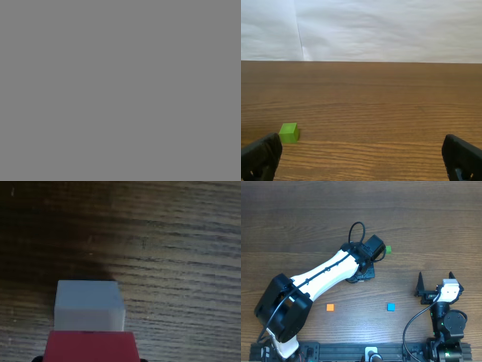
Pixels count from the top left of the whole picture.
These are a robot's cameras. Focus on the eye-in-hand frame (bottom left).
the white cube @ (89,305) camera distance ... 10.6 centimeters
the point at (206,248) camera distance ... 13.8 centimeters
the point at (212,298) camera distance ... 14.7 centimeters
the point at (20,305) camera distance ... 13.5 centimeters
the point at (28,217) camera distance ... 12.2 centimeters
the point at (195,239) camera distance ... 13.6 centimeters
